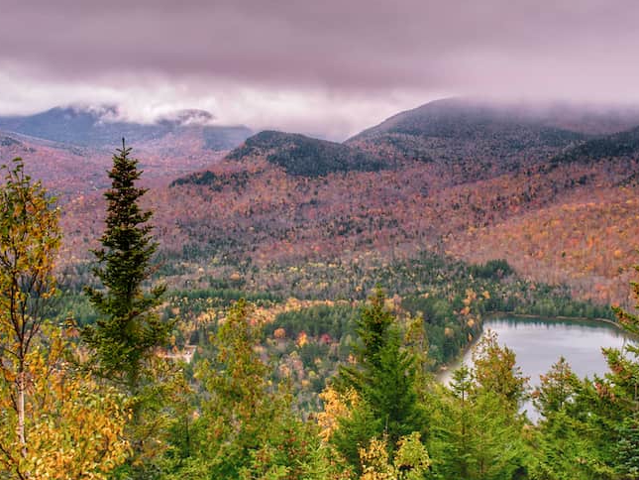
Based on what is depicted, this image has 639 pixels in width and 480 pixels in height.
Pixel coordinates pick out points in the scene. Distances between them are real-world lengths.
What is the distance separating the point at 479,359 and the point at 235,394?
79.7 feet

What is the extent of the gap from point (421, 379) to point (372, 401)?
27.2ft

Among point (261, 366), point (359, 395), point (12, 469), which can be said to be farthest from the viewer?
point (359, 395)

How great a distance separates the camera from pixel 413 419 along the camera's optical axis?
80.1 ft

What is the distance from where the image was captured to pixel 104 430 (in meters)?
8.71

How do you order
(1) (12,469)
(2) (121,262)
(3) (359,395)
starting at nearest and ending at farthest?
(1) (12,469) → (2) (121,262) → (3) (359,395)

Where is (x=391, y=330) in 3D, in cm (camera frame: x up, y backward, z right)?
(-424, -2507, 345)

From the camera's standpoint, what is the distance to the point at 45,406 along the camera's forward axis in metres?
10.1

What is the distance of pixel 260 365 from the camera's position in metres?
22.2

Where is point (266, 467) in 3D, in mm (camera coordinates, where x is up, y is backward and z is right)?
(-8003, -19414, -1803)

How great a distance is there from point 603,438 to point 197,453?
592 inches

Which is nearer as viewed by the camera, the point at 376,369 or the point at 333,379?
the point at 376,369

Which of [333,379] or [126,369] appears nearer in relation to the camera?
[126,369]

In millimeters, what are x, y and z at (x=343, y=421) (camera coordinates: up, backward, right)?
(-7796, -23340, 1079)

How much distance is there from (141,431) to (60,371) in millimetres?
8295

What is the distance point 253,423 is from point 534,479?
12.5m

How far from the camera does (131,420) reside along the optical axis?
17.7 metres

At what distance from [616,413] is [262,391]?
529 inches

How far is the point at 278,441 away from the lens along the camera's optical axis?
20060 mm

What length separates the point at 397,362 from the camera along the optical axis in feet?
77.3

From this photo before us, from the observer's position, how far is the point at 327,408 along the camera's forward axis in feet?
128

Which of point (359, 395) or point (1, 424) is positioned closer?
point (1, 424)

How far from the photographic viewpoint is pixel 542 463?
21.0 meters
